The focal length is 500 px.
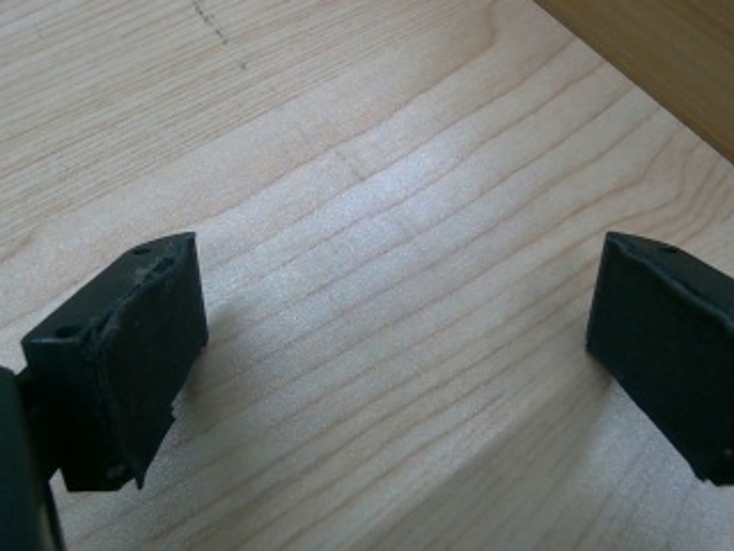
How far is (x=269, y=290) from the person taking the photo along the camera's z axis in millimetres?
104

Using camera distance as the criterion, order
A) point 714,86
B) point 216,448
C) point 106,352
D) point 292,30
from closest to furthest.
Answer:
point 106,352 < point 216,448 < point 714,86 < point 292,30

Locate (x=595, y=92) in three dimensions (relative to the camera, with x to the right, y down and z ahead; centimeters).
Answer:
(5.9, -4.7, 12.8)

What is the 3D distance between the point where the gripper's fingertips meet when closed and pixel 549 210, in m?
0.039

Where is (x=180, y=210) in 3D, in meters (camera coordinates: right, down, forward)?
(-0.042, -0.015, 0.112)

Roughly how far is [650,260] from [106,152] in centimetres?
11.7

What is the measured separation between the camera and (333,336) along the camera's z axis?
0.328ft

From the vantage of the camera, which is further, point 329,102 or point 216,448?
point 329,102

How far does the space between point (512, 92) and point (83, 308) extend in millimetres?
110

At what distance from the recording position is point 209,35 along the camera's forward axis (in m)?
0.135

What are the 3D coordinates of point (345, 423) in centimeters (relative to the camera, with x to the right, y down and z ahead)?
(-0.4, 2.8, 9.3)

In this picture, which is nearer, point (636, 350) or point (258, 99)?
point (636, 350)

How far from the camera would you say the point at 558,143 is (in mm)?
121

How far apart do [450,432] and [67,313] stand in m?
0.066

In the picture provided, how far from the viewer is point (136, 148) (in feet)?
0.389

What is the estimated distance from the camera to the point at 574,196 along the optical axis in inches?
4.52

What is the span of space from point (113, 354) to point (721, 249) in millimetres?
121

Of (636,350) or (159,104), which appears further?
(159,104)

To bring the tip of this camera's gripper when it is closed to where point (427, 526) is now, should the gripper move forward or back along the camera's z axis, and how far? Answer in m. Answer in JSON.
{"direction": "back", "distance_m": 0.022}

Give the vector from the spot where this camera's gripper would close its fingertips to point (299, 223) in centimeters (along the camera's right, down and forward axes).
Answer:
(-1.9, -0.7, 0.3)

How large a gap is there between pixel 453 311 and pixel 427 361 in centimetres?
1.2

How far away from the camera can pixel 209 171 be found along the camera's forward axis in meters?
0.116

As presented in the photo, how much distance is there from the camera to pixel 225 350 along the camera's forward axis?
0.098 metres

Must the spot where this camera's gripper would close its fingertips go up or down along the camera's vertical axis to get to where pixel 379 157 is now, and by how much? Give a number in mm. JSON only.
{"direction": "up", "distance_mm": 24}

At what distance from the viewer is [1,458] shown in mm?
49

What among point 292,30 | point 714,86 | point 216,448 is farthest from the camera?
point 292,30
